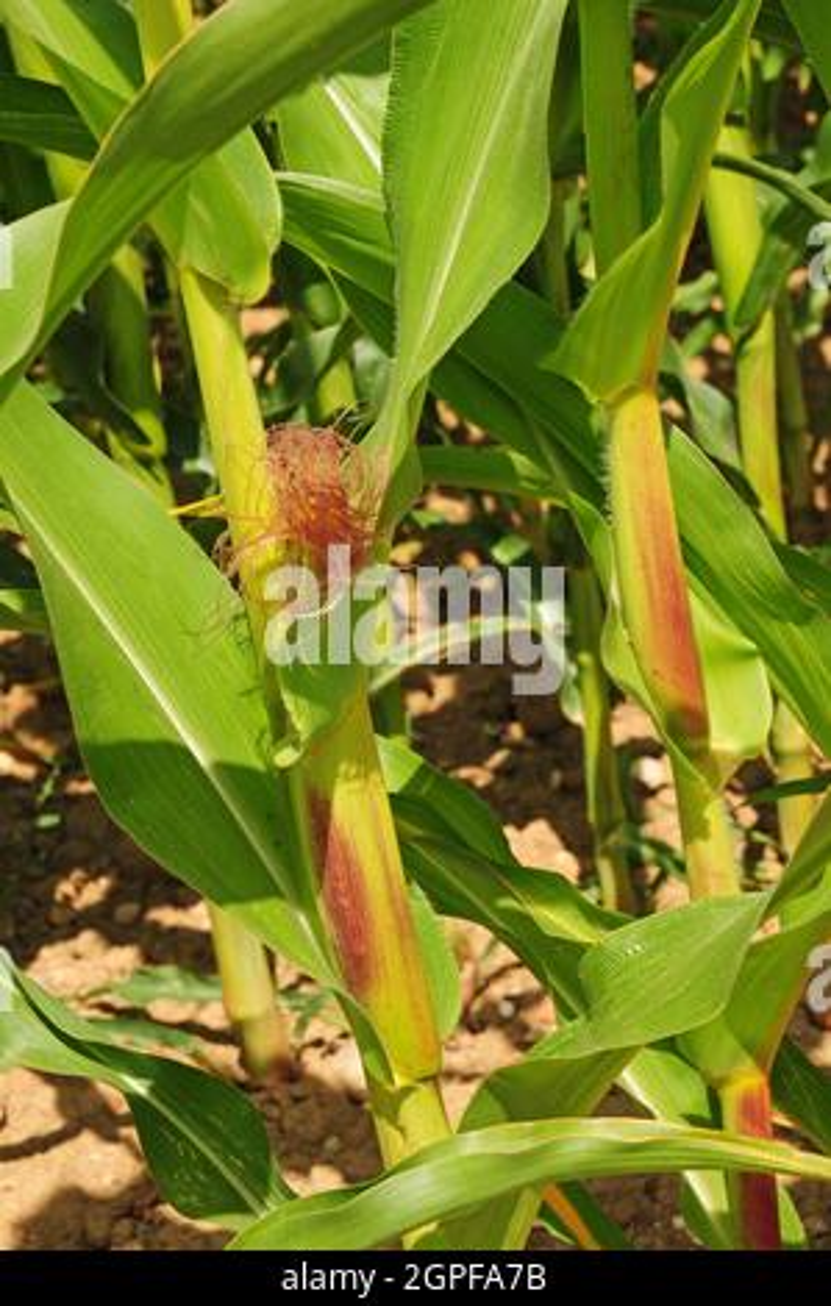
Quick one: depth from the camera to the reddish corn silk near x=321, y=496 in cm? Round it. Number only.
155
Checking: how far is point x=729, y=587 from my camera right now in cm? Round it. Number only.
175
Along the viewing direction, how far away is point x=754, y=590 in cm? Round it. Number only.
174
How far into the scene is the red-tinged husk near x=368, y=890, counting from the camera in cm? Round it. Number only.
160
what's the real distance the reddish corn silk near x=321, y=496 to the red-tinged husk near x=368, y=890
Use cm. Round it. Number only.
17
